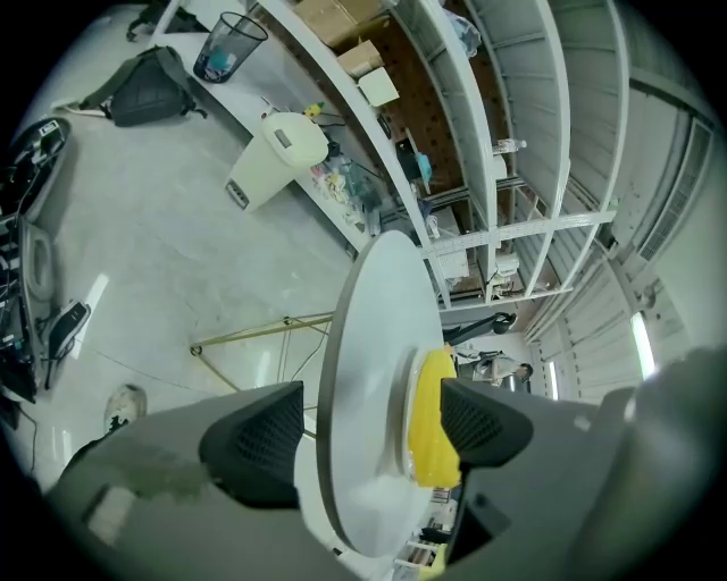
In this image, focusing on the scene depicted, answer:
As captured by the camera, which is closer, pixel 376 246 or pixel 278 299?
pixel 376 246

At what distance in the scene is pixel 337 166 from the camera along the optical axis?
2.940ft

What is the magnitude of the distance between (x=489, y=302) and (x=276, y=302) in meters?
1.790

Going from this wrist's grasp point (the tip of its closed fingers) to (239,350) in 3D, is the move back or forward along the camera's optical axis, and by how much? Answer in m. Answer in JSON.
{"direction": "forward", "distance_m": 0.418}

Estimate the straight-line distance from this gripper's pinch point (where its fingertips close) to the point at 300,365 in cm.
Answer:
77.1

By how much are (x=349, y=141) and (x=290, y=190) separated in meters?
0.579

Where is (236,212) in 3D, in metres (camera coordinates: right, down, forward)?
(-0.552, -0.349, 0.581)

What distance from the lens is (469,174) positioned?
908mm

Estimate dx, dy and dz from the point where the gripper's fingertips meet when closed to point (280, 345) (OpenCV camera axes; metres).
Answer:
(-0.390, 0.166, 0.576)

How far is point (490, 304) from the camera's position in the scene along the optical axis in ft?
4.996

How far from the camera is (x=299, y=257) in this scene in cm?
86.6

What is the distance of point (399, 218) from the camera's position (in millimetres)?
1473

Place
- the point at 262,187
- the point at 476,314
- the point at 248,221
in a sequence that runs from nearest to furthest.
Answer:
the point at 262,187 < the point at 248,221 < the point at 476,314

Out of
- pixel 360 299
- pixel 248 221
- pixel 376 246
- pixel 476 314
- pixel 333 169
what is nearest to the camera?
pixel 360 299

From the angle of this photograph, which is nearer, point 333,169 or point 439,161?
point 333,169

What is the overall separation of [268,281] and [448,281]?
139.8 centimetres

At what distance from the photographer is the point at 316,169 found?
791 millimetres

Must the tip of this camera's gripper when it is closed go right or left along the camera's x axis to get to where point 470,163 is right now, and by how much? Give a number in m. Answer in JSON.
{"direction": "right", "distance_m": 0.609}

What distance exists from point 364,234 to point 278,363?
0.937m

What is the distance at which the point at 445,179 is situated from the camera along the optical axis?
1.162m

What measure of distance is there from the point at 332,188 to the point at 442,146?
0.881 metres

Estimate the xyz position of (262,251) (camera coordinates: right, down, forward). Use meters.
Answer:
(-0.465, -0.196, 0.683)

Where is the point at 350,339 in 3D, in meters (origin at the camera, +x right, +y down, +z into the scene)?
(-0.010, 0.025, 0.092)

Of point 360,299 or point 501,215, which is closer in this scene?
point 360,299

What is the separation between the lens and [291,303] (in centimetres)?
78.1

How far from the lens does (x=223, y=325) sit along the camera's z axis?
0.498 m

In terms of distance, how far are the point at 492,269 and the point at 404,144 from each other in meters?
1.038
